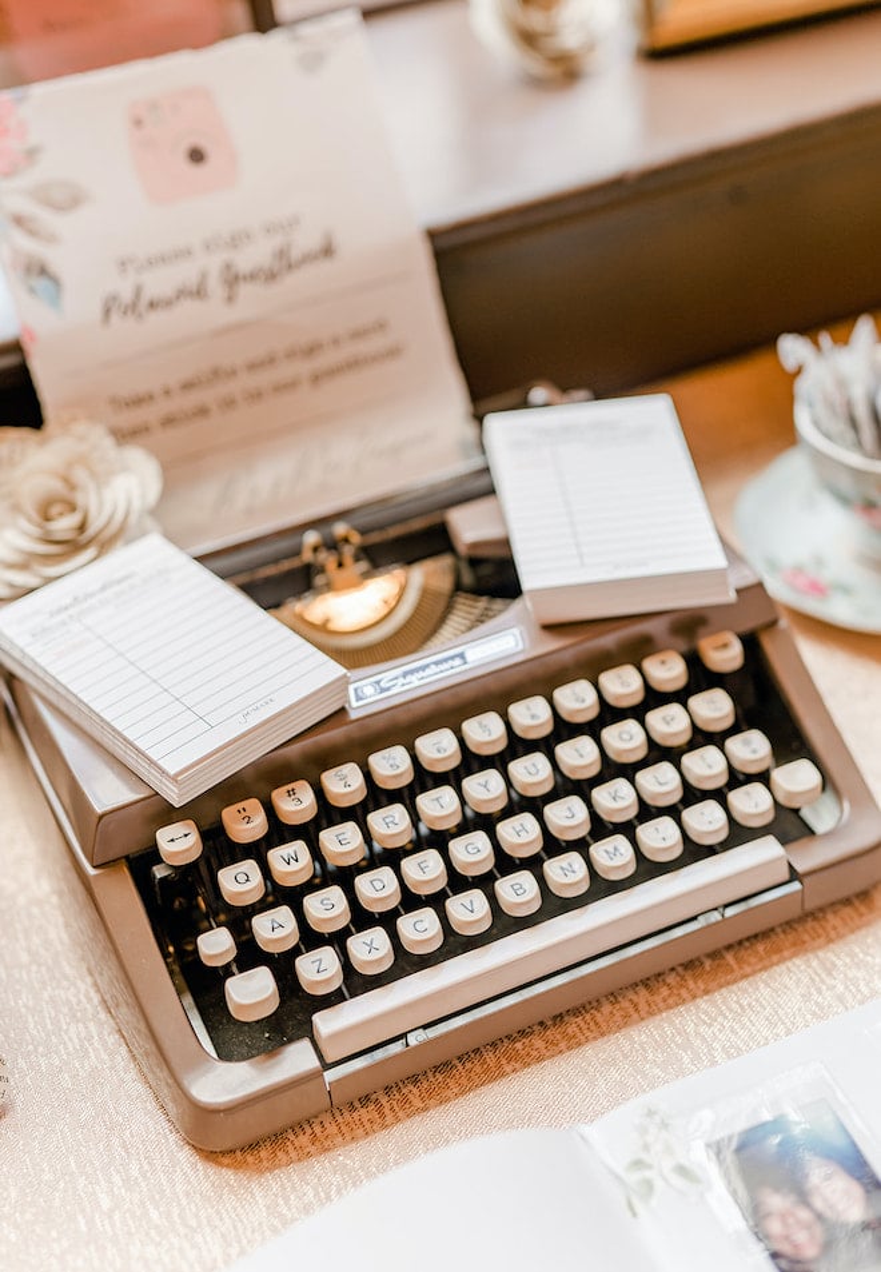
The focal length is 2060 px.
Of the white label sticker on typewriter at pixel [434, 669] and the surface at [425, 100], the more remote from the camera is the surface at [425, 100].
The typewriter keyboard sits 74.5cm from the camera.
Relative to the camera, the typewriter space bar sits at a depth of 73.4cm.
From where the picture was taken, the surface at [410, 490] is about 84.4cm away.
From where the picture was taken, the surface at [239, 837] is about 73.9cm away.
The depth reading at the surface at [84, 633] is 76.8cm.
